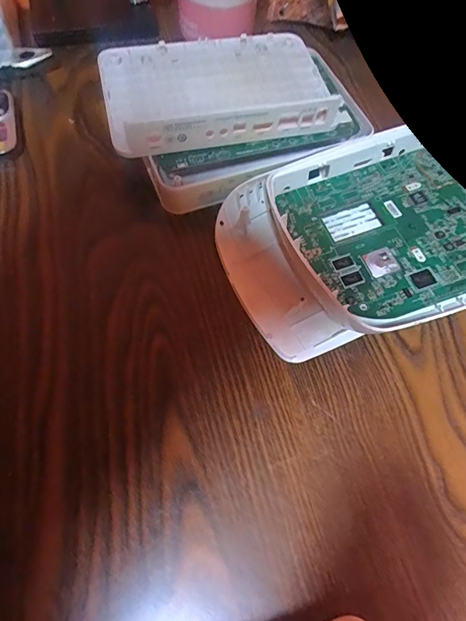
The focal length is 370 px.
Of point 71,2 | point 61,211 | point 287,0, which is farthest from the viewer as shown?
point 287,0

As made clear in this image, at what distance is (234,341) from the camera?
244 mm

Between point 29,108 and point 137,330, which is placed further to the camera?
point 29,108

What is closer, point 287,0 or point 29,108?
point 29,108

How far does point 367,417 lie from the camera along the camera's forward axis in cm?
22.8

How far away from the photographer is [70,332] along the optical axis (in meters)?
0.236

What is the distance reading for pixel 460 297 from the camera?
0.745 feet

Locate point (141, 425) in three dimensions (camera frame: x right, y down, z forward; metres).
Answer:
(-0.055, 0.069, 0.220)

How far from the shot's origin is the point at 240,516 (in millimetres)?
203

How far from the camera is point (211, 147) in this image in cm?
26.5

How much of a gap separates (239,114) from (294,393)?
0.189 m

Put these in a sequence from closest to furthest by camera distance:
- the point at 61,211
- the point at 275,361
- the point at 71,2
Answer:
the point at 275,361, the point at 61,211, the point at 71,2

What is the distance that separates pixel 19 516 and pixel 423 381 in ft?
0.833

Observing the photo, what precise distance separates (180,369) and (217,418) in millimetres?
38

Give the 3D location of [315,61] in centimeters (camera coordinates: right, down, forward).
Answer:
(6.9, -20.9, 30.7)

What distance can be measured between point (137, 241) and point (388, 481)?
230 millimetres

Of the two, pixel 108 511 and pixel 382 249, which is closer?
pixel 108 511

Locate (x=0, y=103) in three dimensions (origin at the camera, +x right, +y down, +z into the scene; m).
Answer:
(-0.177, -0.158, 0.279)

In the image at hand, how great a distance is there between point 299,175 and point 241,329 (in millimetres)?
117

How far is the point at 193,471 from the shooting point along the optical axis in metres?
0.212

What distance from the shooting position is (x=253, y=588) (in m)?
0.190

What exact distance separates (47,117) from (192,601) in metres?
0.342

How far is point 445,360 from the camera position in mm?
245
